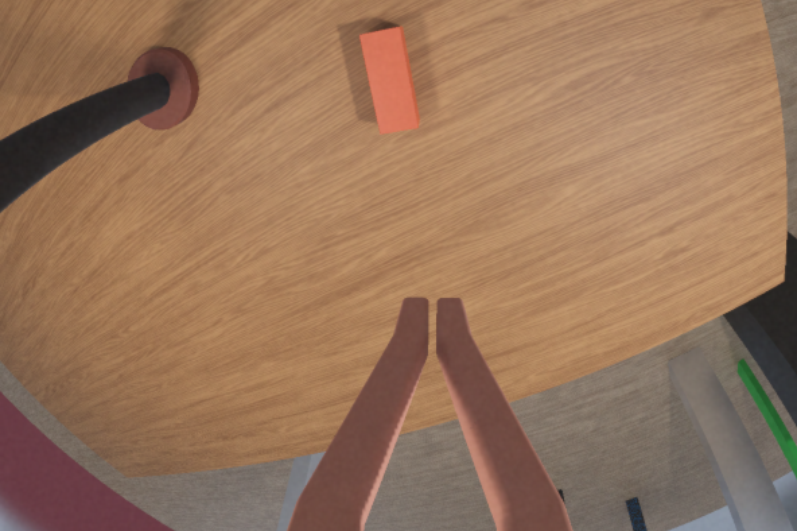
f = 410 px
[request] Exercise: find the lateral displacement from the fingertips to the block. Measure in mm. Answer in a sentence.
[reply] Centering the tool tip on the block calls for a sideways translation of 37 millimetres left.
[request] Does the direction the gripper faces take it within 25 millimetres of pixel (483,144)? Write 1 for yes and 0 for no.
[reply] 0
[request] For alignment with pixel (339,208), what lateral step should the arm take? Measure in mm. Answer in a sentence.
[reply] The left-right offset of pixel (339,208) with respect to the end effector is 102 millimetres left.
